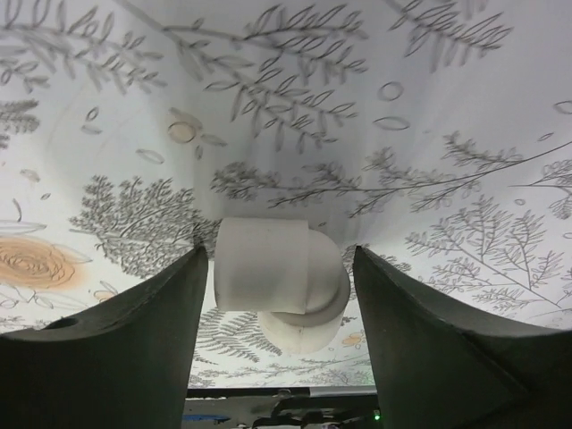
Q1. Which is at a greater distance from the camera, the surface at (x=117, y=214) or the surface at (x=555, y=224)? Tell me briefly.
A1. The surface at (x=555, y=224) is more distant.

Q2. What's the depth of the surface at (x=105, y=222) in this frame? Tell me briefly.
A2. 13.1 cm, roughly.

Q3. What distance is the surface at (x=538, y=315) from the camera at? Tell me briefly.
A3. The camera is 23.8 cm from the surface at (x=538, y=315).

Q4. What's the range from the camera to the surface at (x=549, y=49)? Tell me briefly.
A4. Its depth is about 9.5 cm.

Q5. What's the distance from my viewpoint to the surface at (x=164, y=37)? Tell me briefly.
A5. I'd estimate 8.4 cm.

